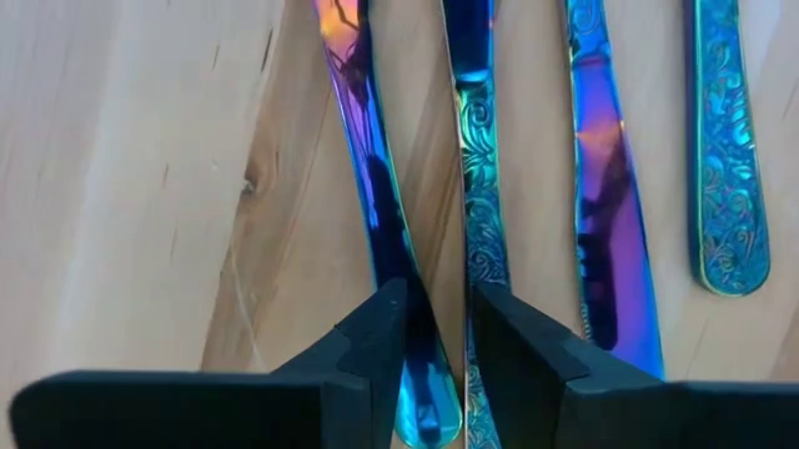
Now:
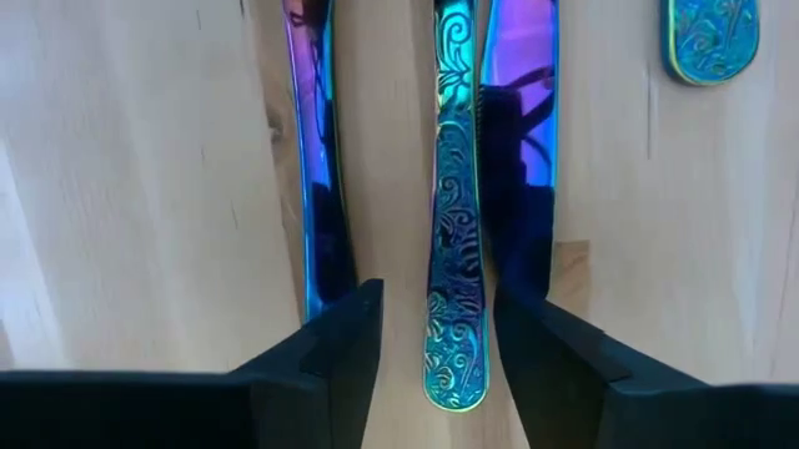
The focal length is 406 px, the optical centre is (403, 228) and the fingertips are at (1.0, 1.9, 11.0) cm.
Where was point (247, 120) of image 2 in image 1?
[226, 166]
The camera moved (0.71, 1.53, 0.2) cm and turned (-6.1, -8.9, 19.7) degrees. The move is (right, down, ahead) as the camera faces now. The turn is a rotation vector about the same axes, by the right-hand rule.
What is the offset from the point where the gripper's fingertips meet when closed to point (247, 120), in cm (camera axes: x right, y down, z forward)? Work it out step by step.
Same point in image 1: (226, 166)
Lens distortion: small
Corrected for the turn = (226, 166) rotated by (6.1, 8.9, -19.7) degrees = (277, 177)
Disparity in y = 177 - 120 = 57 px
Pixels from centre = 177 - 228 = -51 px
Depth = (focal length * move down - pixels from centre * move ahead) / disparity = (406 * 1.53 - (-51) * 0.2) / 57 = (621.18 - (-10.2)) / 57 = 631.38 / 57 = 11.1 cm
Right of the camera = (x - centre x) * depth / focal length = (247 - 403) * 11.1 / 406 = -4.3 cm
Down from the camera = (y - centre y) * depth / focal length = (120 - 228) * 11.1 / 406 = -3.0 cm
Offset = (right, down, depth) - fingertips = (-4.3, -3.0, 11.1) - (1.0, 1.9, 11.0) = (-5.3, -4.9, 0.1) cm
Between the fingers? no
